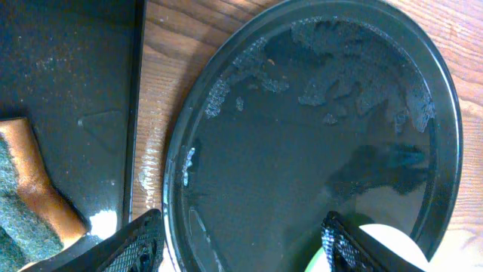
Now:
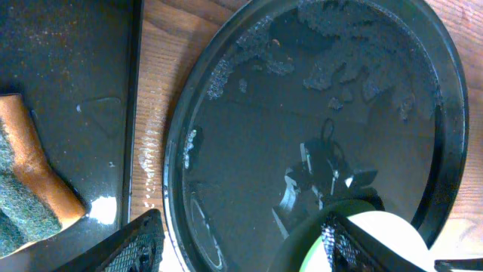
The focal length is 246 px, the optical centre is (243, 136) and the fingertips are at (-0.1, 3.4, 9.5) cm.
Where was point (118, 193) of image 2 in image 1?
[119, 210]
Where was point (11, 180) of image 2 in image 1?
[15, 202]
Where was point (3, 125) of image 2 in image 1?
[9, 148]
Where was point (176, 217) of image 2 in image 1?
[176, 234]
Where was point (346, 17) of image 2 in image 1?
[338, 36]
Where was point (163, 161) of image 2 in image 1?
[162, 179]
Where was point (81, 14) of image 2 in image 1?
[84, 41]
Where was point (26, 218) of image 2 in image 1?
[29, 239]
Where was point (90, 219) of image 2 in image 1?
[91, 237]
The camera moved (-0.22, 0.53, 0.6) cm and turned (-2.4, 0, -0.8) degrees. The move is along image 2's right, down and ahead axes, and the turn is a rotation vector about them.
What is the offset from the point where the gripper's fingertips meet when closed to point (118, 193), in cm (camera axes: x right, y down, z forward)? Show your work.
In image 1: (119, 210)
Lens distortion: small
Corrected for the turn = (119, 210) rotated by (2.4, 0, 0.8) degrees = (119, 197)
Disparity in y = 197 - 193 = 4 px, too small to triangulate
Estimated depth ~ 18.5 cm
Right of the camera = (x - centre x) * depth / focal length = (118 - 243) * 18.5 / 246 = -9.4 cm
Down from the camera = (y - centre y) * depth / focal length = (193 - 136) * 18.5 / 246 = 4.3 cm
Offset = (right, down, depth) - fingertips = (-9.4, 4.3, 18.5) - (-0.1, 3.4, 9.5) = (-9.3, 0.9, 9.0) cm
Between the fingers? no
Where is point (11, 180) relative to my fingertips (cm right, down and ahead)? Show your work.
In image 1: (15, 202)
Lens distortion: small
Corrected for the turn = (15, 202) rotated by (2.4, 0, 0.8) degrees = (16, 188)
Disparity in y = 188 - 180 = 8 px, too small to triangulate
Estimated depth ~ 14.1 cm
Right of the camera ~ -13.5 cm
Down from the camera ~ 2.6 cm
Offset = (right, down, depth) - fingertips = (-13.5, 2.6, 14.1) - (-0.1, 3.4, 9.5) = (-13.4, -0.8, 4.6) cm
Between the fingers? no
